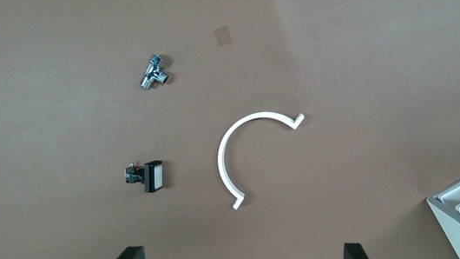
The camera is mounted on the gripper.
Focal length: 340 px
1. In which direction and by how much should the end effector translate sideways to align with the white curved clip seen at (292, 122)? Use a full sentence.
Seen from the wrist camera, the white curved clip seen at (292, 122) is offset from the fingertips by 0.052 m to the right.
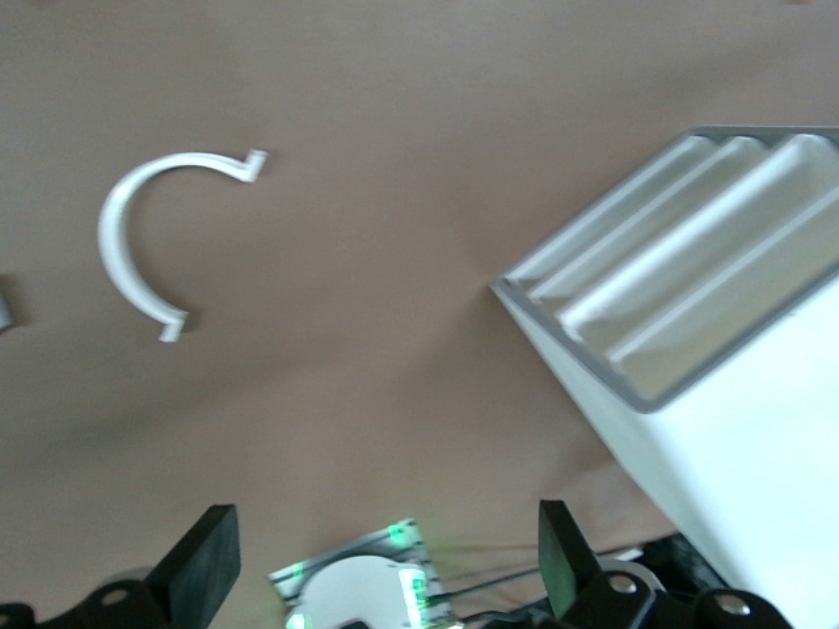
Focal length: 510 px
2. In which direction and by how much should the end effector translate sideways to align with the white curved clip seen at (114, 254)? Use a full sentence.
Seen from the wrist camera, the white curved clip seen at (114, 254) is offset from the fingertips by 0.259 m to the left.
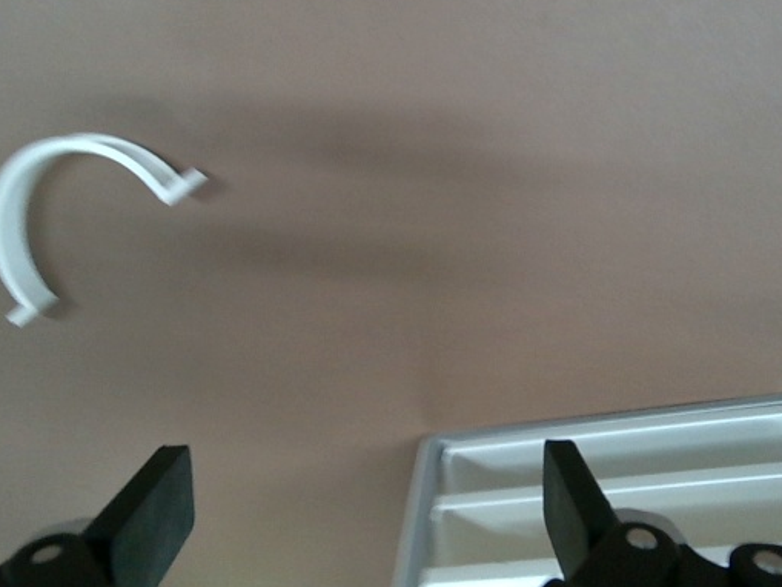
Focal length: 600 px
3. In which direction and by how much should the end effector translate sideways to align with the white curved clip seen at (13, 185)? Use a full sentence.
Seen from the wrist camera, the white curved clip seen at (13, 185) is offset from the fingertips by 0.280 m to the left.
